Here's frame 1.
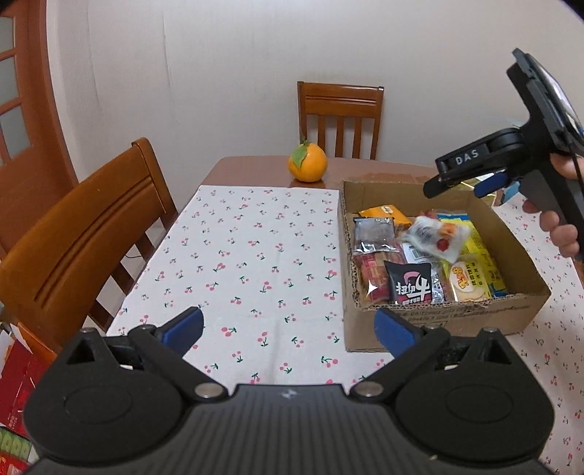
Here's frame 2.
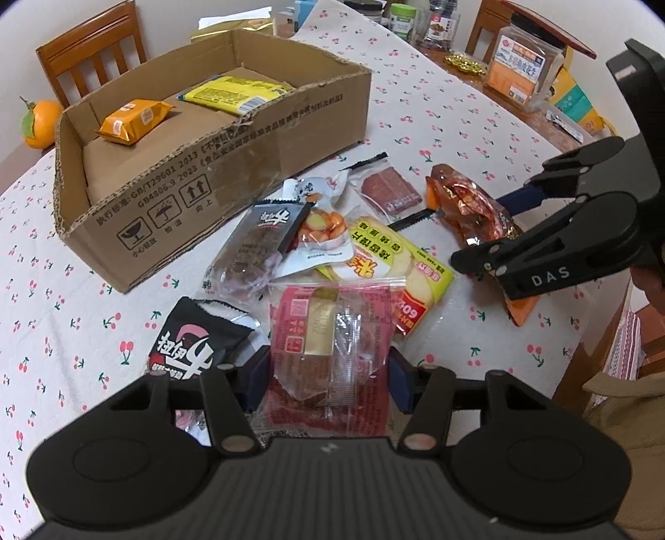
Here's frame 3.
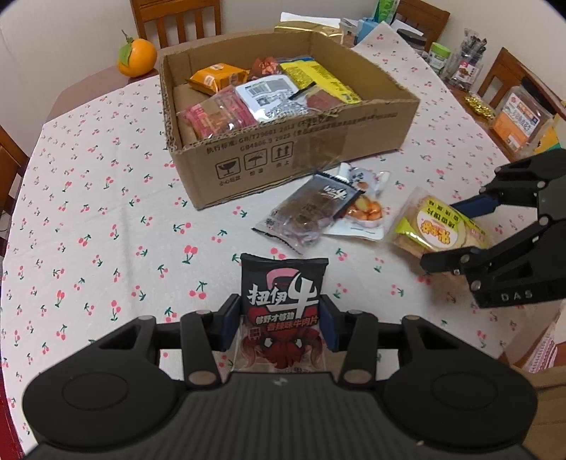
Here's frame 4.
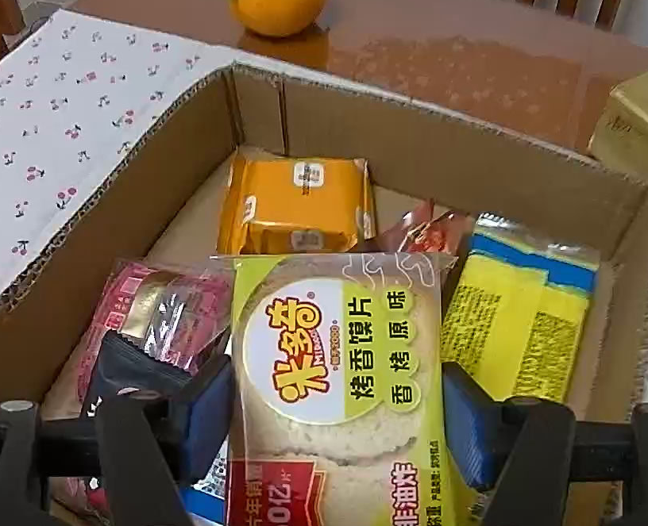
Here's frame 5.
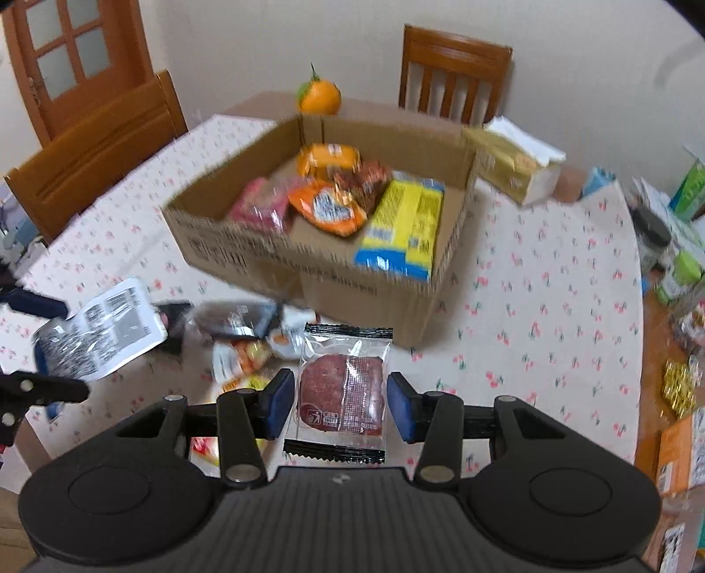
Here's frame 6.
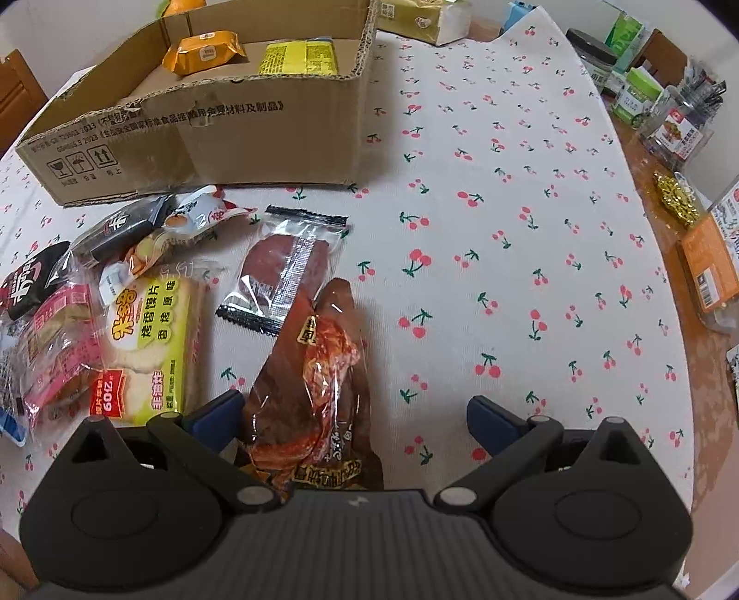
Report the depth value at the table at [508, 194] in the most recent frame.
20.9 cm
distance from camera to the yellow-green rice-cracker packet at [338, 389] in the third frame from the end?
13.0 cm
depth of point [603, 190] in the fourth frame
27.6 cm
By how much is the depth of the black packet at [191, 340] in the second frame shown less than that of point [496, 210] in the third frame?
10.1 cm
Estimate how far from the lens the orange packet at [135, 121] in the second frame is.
24.4 cm
